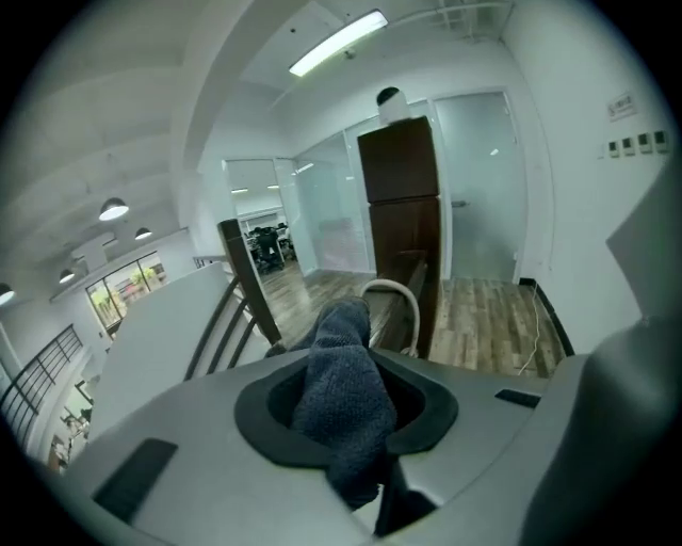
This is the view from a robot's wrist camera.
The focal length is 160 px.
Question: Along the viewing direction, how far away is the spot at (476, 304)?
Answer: It's about 144.7 centimetres away.

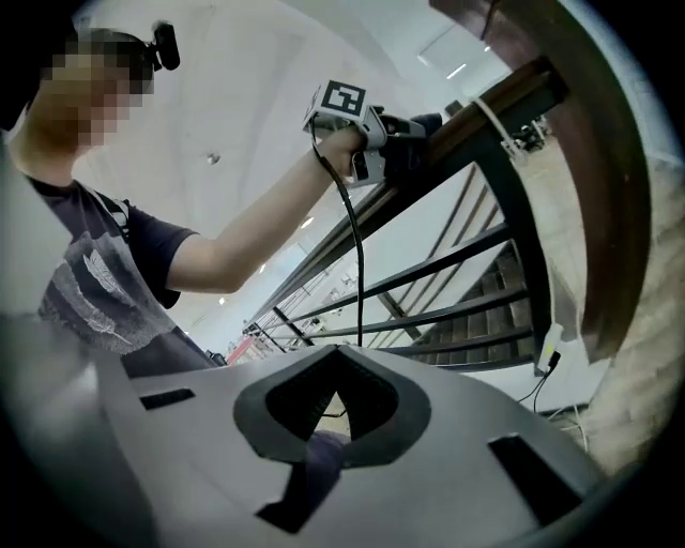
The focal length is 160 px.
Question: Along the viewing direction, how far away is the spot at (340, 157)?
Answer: It's about 21.8 centimetres away.

